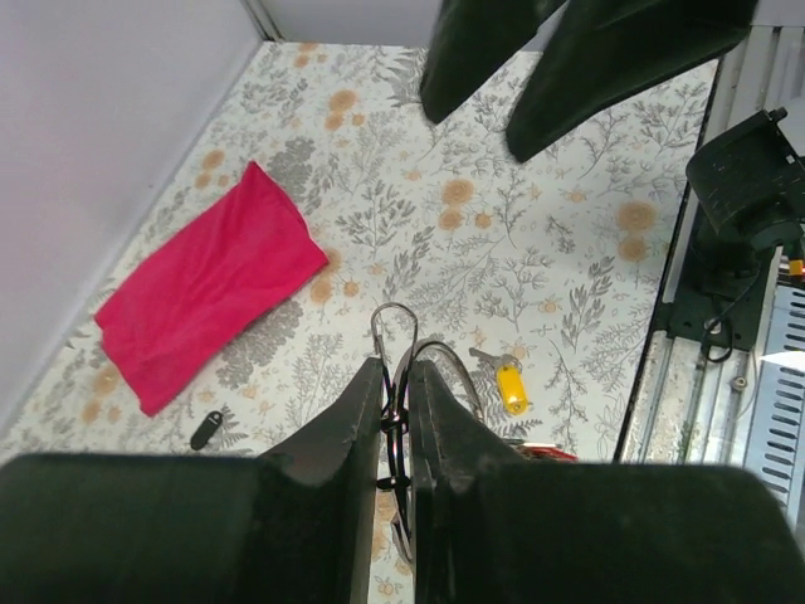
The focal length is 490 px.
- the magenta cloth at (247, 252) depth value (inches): 24.7
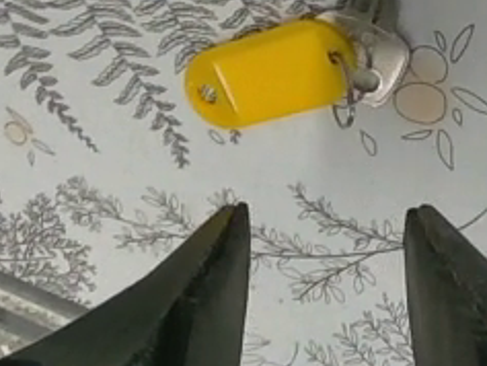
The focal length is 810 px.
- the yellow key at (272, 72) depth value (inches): 7.8
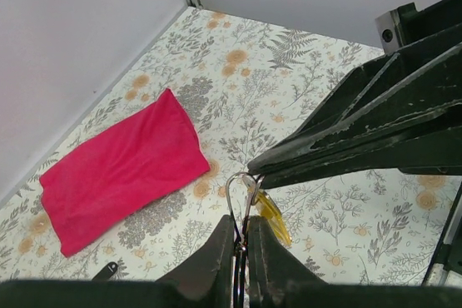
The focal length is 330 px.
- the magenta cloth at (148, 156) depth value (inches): 23.1
